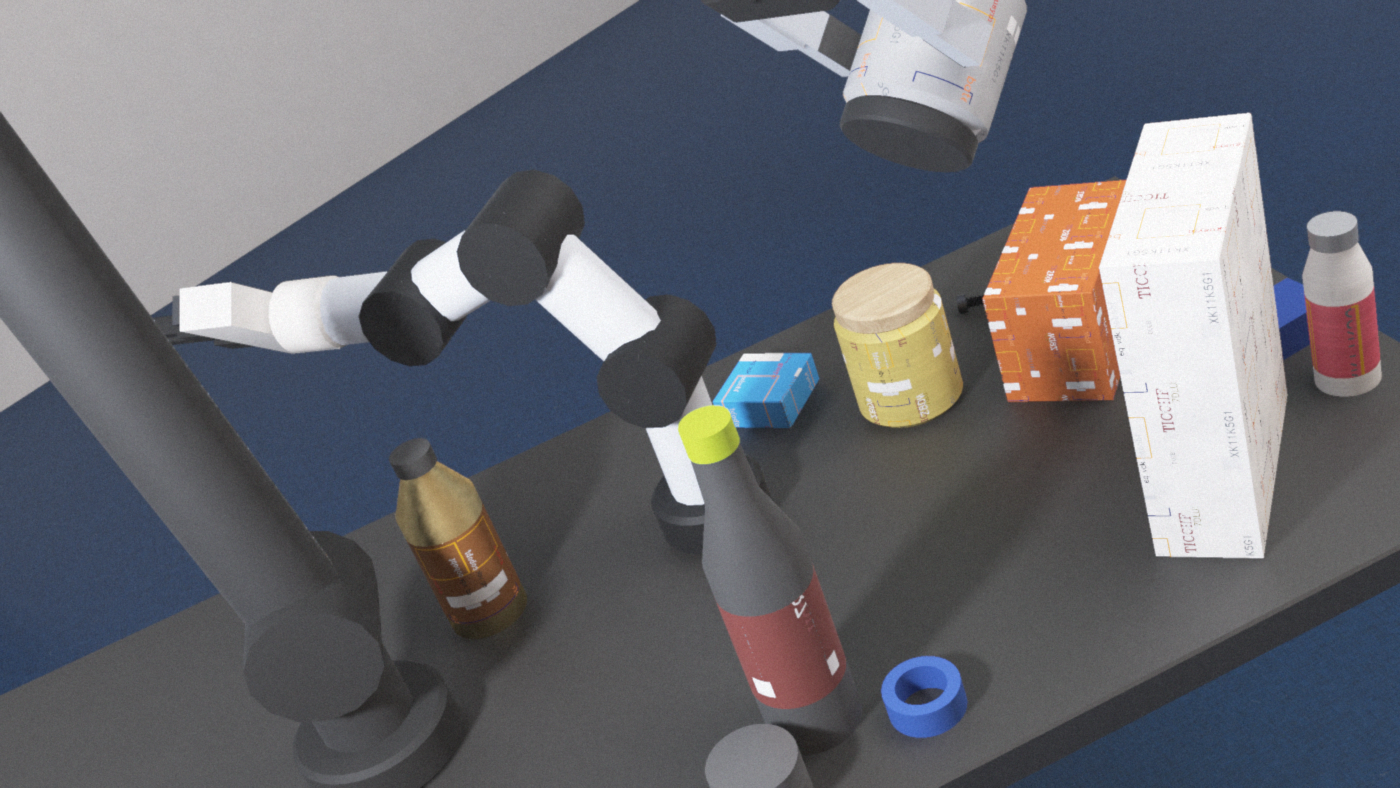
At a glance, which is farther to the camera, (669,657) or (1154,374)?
(669,657)

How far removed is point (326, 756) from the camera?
103.7 cm

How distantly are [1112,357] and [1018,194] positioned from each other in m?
1.605

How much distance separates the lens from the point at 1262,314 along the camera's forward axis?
99.9 cm

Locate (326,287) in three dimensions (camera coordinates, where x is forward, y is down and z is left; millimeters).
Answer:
(1155, -77, 271)

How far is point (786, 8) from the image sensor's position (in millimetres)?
841

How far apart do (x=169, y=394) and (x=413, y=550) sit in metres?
0.266

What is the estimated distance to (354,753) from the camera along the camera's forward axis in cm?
103.1

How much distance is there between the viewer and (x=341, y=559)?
1.016 meters

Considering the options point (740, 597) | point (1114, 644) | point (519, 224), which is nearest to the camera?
point (740, 597)

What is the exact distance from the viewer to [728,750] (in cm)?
92.8

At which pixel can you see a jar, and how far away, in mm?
(897,345), 1150 mm

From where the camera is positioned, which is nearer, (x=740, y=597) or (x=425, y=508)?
(x=740, y=597)

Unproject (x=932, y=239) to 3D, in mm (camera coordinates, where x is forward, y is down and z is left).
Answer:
(2668, -259, -389)

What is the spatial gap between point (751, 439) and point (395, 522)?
0.997ft

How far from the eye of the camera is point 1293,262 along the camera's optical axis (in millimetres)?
2299

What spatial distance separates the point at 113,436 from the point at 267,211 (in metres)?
2.770

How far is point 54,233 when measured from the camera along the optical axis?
2.745ft
